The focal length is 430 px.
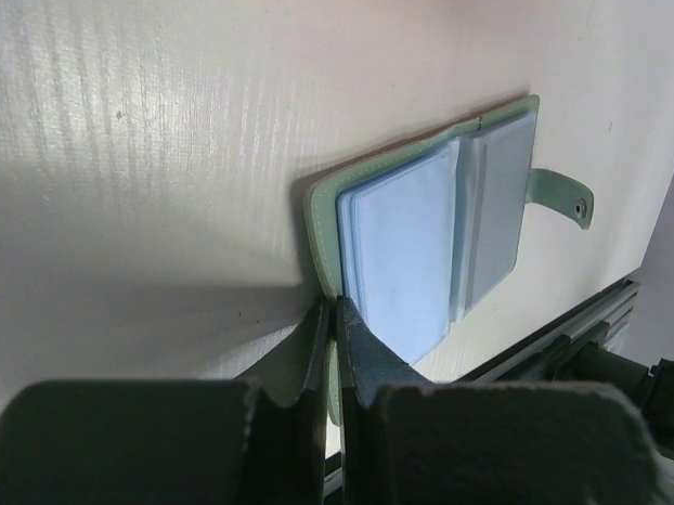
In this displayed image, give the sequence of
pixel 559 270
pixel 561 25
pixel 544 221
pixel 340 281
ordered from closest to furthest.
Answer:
pixel 340 281, pixel 561 25, pixel 544 221, pixel 559 270

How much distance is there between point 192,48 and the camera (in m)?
0.094

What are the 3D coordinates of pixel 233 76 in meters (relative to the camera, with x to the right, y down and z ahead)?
(-0.025, -0.042, 0.102)

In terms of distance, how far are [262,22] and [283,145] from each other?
31mm

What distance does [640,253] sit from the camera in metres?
0.640

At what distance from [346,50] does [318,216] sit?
0.049 m

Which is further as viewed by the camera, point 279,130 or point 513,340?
point 513,340

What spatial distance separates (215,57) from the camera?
98 millimetres

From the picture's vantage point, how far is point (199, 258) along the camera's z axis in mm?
111

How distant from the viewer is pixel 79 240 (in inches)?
3.51

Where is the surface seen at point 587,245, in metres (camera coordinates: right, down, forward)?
(0.234, -0.007, 0.393)

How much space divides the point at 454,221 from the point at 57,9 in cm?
15.4

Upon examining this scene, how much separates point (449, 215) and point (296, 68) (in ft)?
0.310

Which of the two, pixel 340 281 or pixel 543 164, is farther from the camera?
pixel 543 164

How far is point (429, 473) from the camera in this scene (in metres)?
0.029

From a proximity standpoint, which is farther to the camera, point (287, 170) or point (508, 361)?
point (508, 361)

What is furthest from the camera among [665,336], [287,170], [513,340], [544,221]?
[665,336]

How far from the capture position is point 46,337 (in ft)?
0.295

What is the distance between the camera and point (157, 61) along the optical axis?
0.089 meters

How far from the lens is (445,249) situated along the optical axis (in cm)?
18.7

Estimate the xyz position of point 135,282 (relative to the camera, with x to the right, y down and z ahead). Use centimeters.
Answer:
(-4.8, 0.7, 10.0)

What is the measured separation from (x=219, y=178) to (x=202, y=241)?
17 millimetres

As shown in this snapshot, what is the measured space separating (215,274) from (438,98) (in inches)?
4.25
